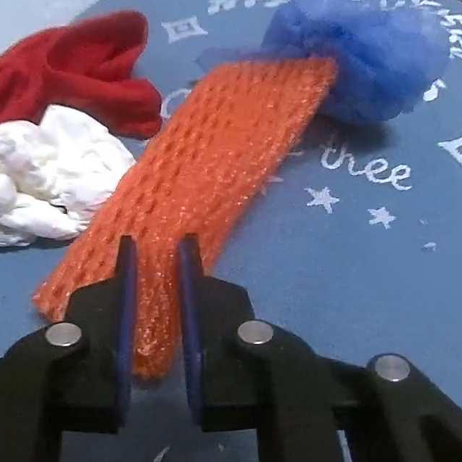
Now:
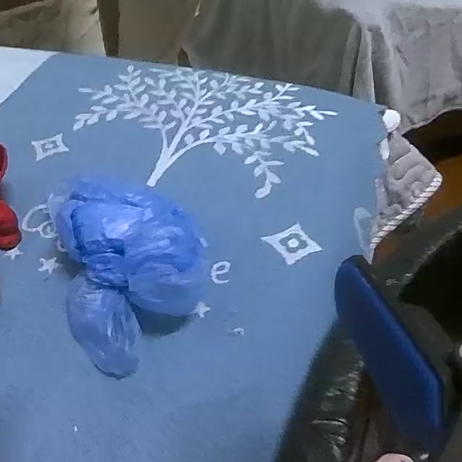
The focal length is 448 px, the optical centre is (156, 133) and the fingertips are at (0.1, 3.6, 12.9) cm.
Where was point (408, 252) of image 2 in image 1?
out of view
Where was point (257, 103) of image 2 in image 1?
[405, 5]
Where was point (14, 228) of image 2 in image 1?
[153, 114]
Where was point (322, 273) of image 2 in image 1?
out of view
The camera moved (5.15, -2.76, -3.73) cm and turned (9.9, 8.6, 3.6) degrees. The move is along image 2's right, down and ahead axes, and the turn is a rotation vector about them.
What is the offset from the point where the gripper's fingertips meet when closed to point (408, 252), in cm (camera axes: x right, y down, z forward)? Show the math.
Match in image 1: out of view, so can't triangulate
Estimated depth ≈ 20.2 cm
Right of the camera ≈ 13.3 cm
Down from the camera ≈ 6.2 cm
Offset = (right, down, depth) - fingertips = (13.3, 6.2, 20.2) - (0.1, 3.6, 12.9) = (13.2, 2.6, 7.3) cm
Between the fingers? no
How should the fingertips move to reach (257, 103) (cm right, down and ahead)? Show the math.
Match in image 1: (405, 5)
Lens distortion: too large to triangulate
Estimated depth ≈ 35.4 cm
Right of the camera ≈ 8.1 cm
Down from the camera ≈ -2.5 cm
Offset = (right, down, depth) - fingertips = (8.1, -2.5, 35.4) - (0.1, 3.6, 12.9) = (8.0, -6.1, 22.5) cm
Between the fingers? no
